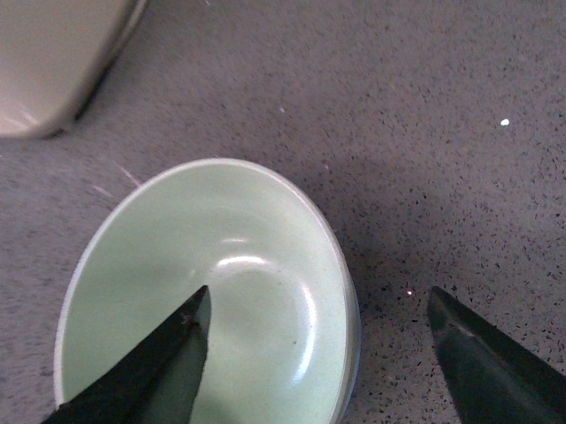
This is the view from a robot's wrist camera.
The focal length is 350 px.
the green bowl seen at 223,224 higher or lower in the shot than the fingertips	Higher.
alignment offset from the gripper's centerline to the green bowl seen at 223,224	4cm to the left and 3cm down.
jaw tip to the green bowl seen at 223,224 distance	10cm.
